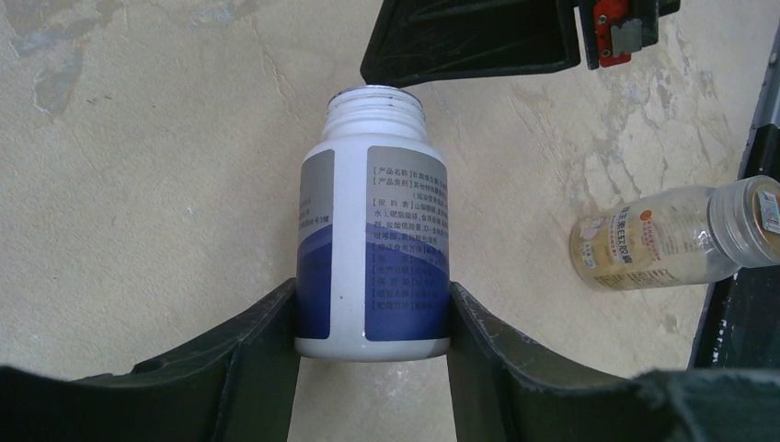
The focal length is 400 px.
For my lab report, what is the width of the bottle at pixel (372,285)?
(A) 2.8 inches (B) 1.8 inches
(B)
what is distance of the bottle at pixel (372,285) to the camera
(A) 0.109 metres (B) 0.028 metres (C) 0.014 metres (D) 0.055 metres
(A)
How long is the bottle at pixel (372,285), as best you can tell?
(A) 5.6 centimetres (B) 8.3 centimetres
(B)
